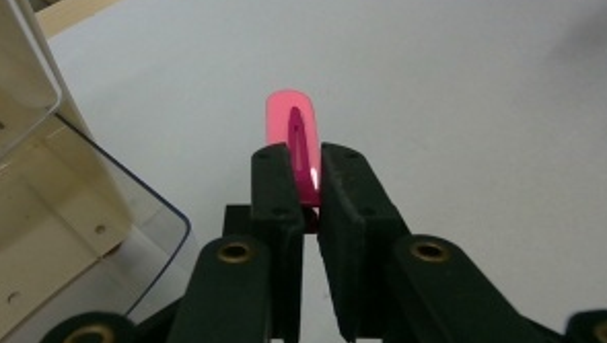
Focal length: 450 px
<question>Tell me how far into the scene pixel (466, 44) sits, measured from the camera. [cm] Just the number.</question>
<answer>34</answer>
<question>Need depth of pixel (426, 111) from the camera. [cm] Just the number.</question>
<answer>30</answer>
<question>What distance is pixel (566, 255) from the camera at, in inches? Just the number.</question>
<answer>9</answer>
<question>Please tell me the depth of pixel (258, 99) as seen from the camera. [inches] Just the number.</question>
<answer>12</answer>
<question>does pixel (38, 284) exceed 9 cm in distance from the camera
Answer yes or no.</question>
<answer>Yes.</answer>
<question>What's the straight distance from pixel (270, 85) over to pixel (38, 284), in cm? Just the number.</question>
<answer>19</answer>
